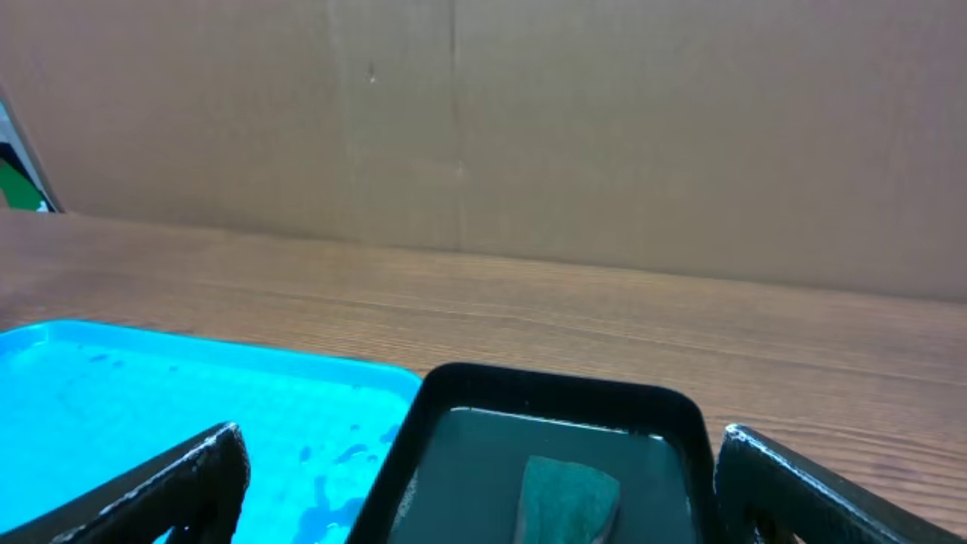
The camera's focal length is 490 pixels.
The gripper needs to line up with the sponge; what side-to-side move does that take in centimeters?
right by 4.7
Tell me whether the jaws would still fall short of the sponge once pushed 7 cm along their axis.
Yes.
